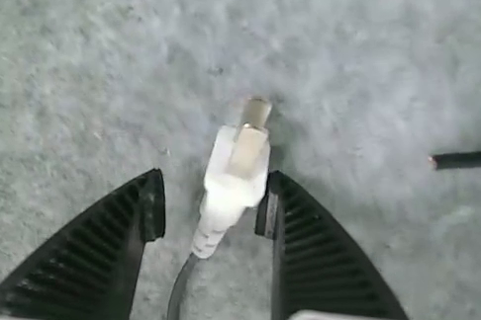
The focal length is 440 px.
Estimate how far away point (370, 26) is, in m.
0.10
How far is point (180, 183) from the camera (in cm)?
13.4
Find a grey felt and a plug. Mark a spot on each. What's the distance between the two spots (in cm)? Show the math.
Grey felt: pixel (74, 27), depth ≈ 11.9 cm
Plug: pixel (235, 182), depth ≈ 10.7 cm
Offset across the image ≈ 5.7 cm
Depth offset = 11.9 - 10.7 = 1.2 cm
Straight-line distance = √(offset across the image² + depth offset²) = √(5.7² + 1.2²) = 5.8 cm
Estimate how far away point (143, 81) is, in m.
0.12
